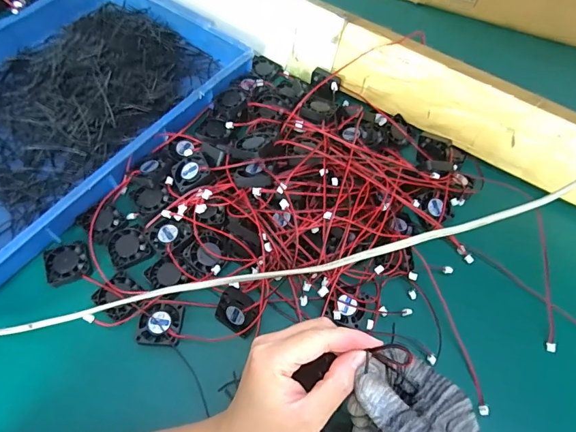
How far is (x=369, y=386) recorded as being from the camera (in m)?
0.25

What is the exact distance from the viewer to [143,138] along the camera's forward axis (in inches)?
18.04

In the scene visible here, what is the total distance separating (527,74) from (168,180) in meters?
0.68

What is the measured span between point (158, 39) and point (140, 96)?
0.388 ft

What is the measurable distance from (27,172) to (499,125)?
1.813 feet

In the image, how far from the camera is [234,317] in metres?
0.38

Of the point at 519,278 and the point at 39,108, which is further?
the point at 39,108

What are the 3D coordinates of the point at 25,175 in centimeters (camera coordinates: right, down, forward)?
(-29.4, -4.5, 45.8)

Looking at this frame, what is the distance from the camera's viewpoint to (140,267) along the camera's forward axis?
0.42 metres

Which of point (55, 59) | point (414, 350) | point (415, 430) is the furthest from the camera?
point (55, 59)

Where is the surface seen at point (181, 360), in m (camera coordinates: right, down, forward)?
(-0.101, 0.138, 0.384)

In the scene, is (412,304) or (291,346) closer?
(291,346)

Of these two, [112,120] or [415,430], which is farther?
[112,120]

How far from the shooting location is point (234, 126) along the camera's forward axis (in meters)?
0.50

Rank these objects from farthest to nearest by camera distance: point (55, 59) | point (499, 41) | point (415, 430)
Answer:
point (499, 41), point (55, 59), point (415, 430)

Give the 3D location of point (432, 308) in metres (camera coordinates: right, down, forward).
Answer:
(0.148, 0.094, 0.405)

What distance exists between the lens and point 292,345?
25.7cm

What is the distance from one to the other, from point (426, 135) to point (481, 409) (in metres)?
0.30

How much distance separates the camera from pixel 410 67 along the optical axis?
0.49 meters

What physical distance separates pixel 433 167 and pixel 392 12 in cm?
41.8

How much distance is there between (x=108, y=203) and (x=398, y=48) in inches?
15.16

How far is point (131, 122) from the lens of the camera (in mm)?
500

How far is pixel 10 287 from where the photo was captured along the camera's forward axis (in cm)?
40.9
